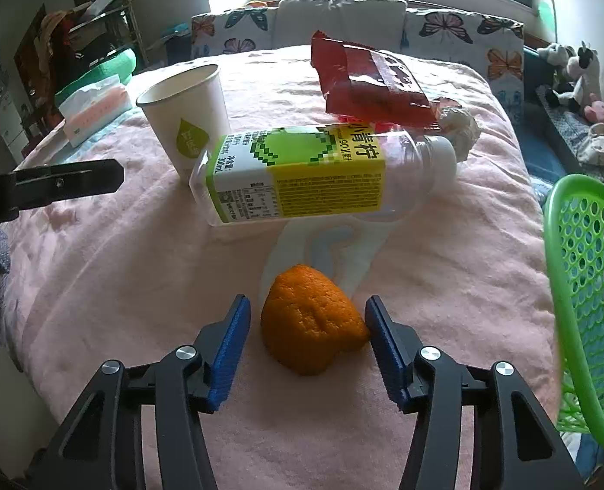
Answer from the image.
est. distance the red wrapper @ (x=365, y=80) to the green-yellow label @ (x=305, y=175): 8 cm.
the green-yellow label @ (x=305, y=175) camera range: 14 cm.
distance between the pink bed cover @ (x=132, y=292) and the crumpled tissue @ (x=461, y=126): 26 cm.
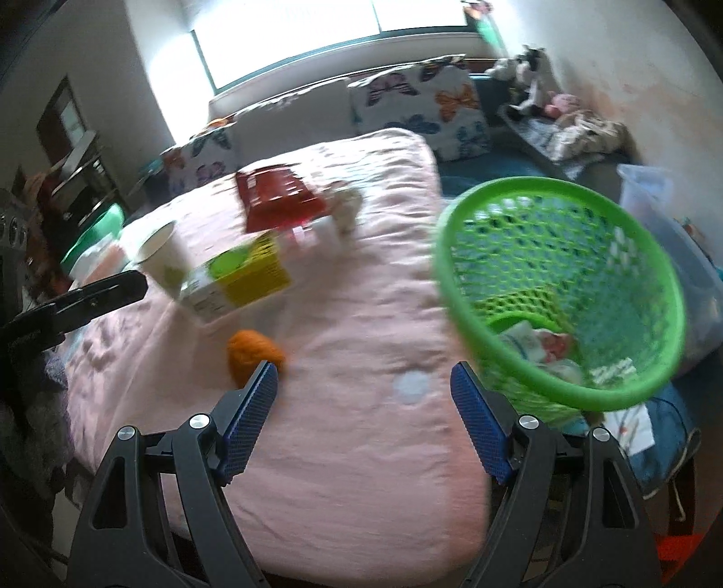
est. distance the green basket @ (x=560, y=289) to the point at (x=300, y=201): 38 cm.
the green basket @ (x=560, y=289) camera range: 34 cm.
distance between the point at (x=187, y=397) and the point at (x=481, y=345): 24 cm.
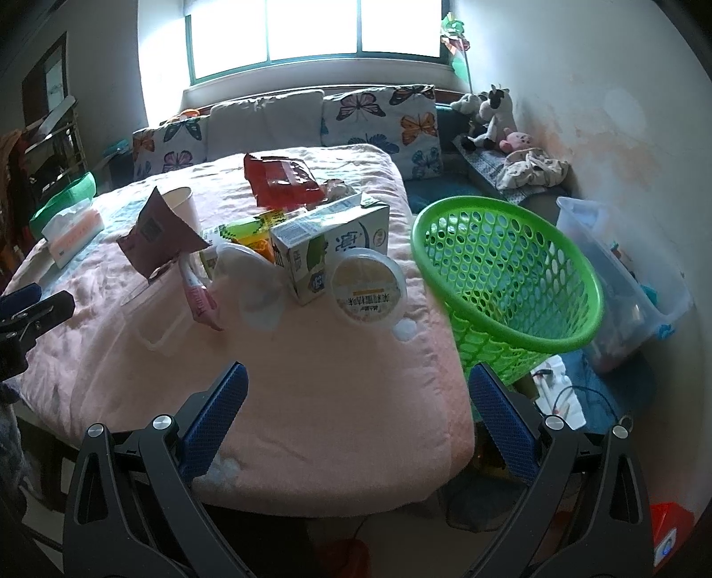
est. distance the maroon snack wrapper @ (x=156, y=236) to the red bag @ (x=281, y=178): 16 cm.
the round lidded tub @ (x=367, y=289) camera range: 22 cm.
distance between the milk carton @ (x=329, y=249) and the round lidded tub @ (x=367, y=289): 5 cm.
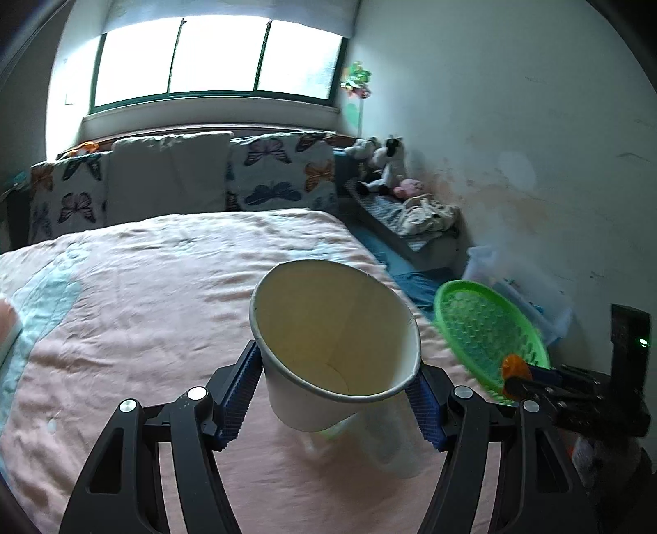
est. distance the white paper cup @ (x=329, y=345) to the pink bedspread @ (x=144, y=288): 30 cm.
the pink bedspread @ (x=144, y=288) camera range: 29 cm.
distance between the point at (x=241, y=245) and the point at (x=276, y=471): 35 cm.
